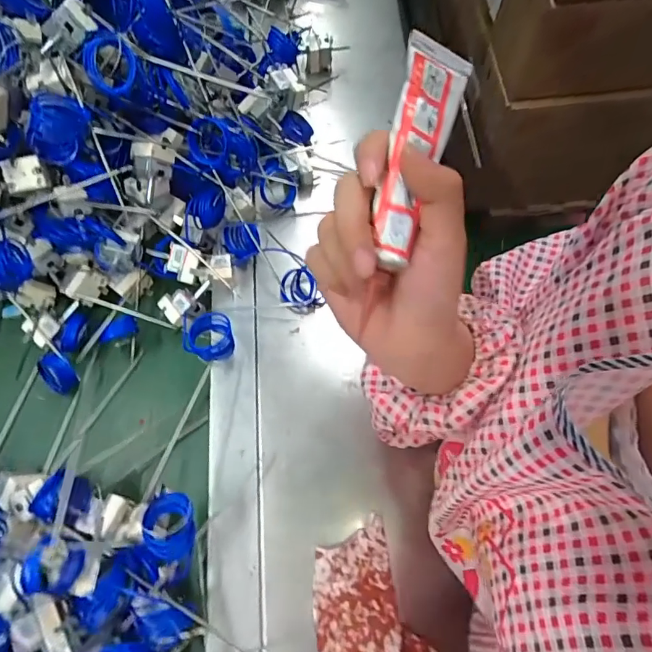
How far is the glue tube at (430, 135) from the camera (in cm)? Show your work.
Endpoints: (439, 43), (389, 271)
Real size ~ 11.3 cm
Apparent size = sqrt((439 - 389)**2 + (271 - 43)**2) = 233 px
Focal length ~ 460 px
Distance = focal length * real size / apparent size = 460 * 11.3 / 233 = 22.3 cm
